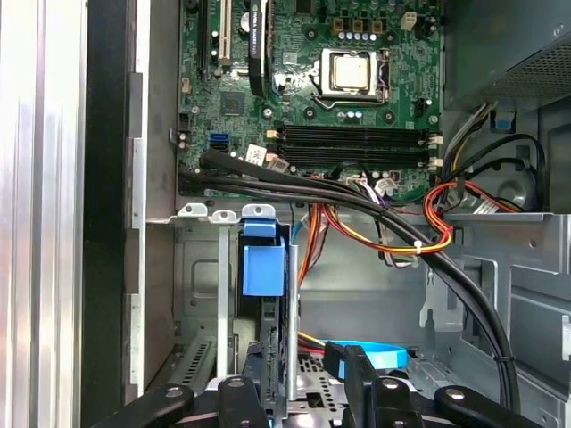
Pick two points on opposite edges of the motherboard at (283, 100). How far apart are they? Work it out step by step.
Real size ≈ 24.4 cm
Edges: (179, 100), (439, 100)
Apparent size = 439 - 179 = 260 px
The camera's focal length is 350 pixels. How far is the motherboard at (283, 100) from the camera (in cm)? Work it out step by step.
Distance = focal length × real size / apparent size = 350 × 24.4 / 260 = 32.8 cm
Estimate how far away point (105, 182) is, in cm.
16.4
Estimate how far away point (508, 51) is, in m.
0.253
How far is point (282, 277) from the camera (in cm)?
18.6
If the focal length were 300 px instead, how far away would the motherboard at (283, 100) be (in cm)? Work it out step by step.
Distance = focal length × real size / apparent size = 300 × 24.4 / 260 = 28.2 cm
